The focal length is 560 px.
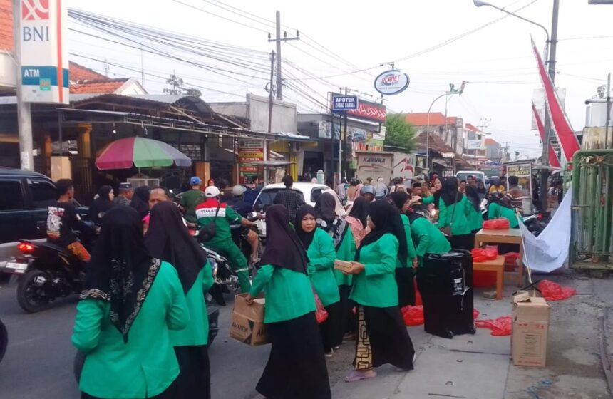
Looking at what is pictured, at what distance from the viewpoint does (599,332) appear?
635cm

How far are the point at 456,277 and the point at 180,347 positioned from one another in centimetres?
351

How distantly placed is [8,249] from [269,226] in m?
6.12

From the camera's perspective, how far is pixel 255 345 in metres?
4.49

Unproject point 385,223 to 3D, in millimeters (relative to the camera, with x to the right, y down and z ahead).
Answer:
(705, 212, 4941)

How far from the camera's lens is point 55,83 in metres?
11.5

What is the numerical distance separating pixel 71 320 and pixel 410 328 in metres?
4.37

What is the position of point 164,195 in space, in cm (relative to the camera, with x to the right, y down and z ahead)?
(-145, -4, 567)

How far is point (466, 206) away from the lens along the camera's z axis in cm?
973

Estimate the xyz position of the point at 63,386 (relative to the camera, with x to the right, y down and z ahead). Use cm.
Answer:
(-224, 173, 514)

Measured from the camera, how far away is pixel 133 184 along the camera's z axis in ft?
45.6

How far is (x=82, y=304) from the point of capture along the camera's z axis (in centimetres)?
275

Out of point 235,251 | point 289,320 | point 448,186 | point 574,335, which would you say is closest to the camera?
point 289,320

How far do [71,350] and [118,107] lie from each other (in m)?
9.39

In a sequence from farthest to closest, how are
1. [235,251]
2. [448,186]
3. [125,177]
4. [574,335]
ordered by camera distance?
1. [125,177]
2. [448,186]
3. [235,251]
4. [574,335]

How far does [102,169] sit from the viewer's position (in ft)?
49.1

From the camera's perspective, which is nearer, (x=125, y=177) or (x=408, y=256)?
(x=408, y=256)

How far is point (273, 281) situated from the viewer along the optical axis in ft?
14.2

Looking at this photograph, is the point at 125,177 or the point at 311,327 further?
the point at 125,177

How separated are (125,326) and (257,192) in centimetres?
1066

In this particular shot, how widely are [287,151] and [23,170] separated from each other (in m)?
17.5

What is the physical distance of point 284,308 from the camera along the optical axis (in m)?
4.29

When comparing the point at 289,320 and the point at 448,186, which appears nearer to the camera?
the point at 289,320
